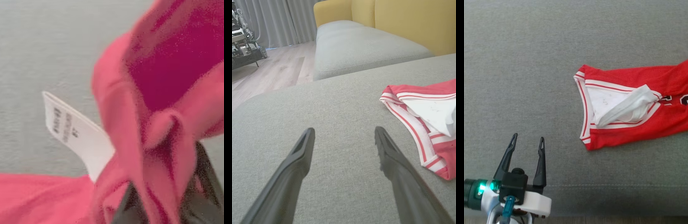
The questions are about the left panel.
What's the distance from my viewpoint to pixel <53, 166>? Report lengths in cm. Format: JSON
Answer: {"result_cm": 29.3}
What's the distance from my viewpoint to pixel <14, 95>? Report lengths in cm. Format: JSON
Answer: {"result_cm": 34.6}
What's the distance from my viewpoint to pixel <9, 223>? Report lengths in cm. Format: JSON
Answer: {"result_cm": 25.4}
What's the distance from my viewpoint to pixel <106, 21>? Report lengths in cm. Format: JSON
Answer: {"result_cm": 38.5}
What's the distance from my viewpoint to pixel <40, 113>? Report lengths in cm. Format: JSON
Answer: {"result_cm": 32.6}
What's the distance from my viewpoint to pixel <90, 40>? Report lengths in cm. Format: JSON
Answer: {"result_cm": 37.0}
